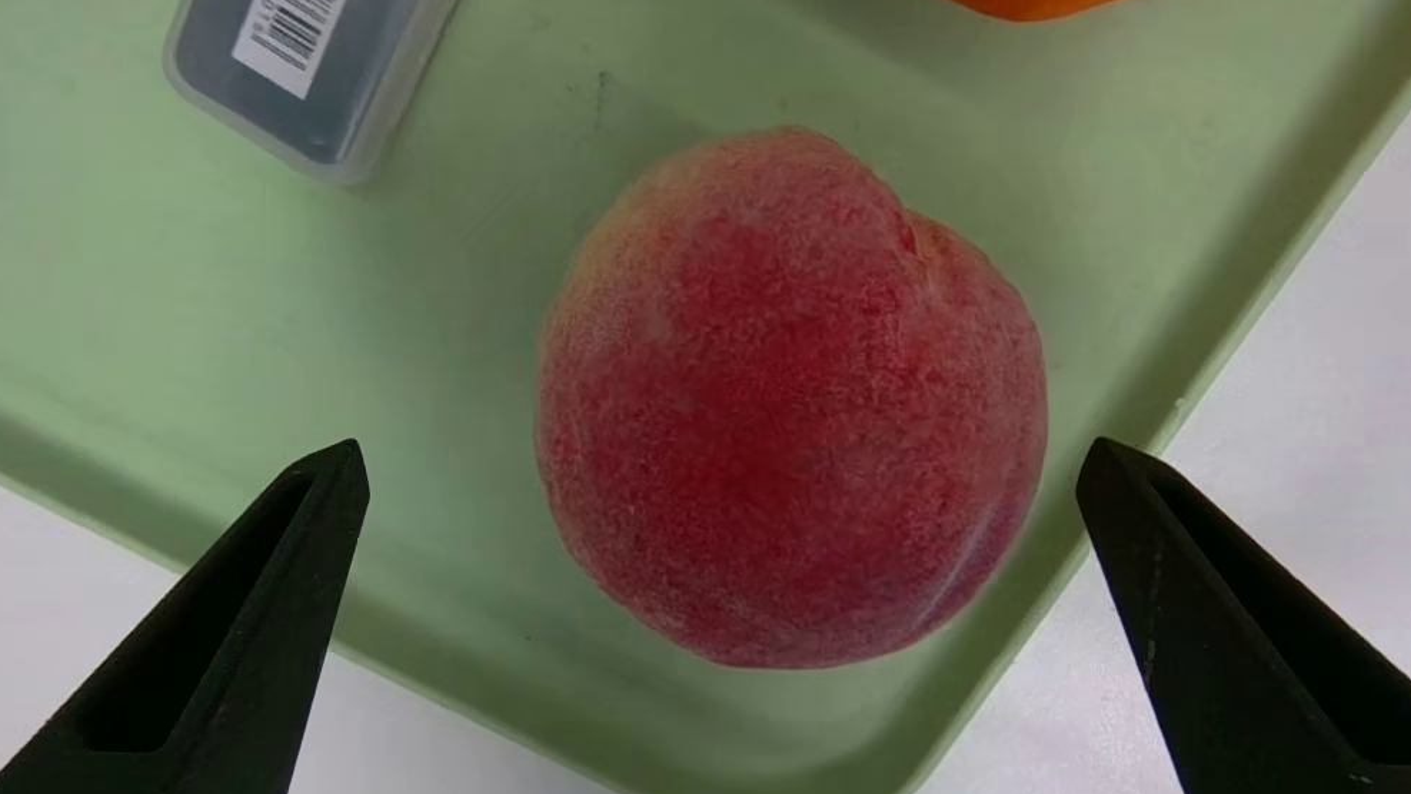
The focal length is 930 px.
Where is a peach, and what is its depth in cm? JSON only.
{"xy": [794, 372], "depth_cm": 9.9}
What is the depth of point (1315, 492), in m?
0.16
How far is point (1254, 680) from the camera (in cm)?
8.9
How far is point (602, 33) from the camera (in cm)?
15.3
